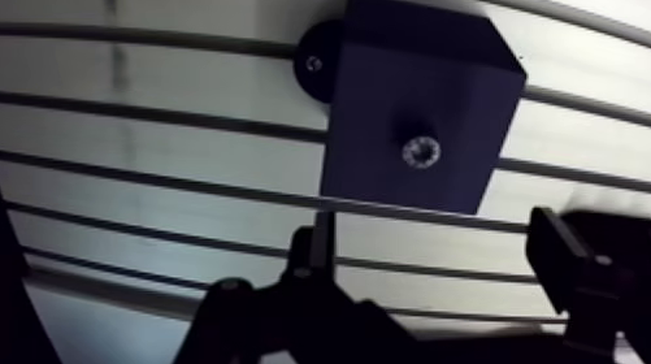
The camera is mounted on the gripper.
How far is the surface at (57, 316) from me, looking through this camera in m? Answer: 0.407
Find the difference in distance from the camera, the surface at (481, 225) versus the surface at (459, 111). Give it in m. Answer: 0.133
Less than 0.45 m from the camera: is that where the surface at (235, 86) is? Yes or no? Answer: Yes.
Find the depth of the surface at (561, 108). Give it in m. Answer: 0.266
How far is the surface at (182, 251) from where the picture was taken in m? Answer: 0.355
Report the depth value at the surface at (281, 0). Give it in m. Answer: 0.239
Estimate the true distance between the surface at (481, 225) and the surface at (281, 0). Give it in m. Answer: 0.197
